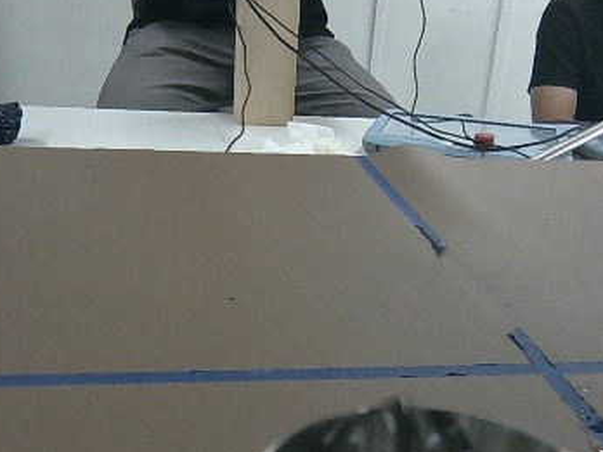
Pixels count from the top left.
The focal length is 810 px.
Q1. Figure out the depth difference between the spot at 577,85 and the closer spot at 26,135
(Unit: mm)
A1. 611

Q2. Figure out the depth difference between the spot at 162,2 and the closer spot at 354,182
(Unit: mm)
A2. 998

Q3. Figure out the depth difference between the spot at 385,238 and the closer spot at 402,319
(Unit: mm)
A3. 119

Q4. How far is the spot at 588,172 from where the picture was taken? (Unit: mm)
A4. 748

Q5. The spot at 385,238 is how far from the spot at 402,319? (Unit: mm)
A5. 126

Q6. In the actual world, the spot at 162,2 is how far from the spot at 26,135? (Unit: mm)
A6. 600

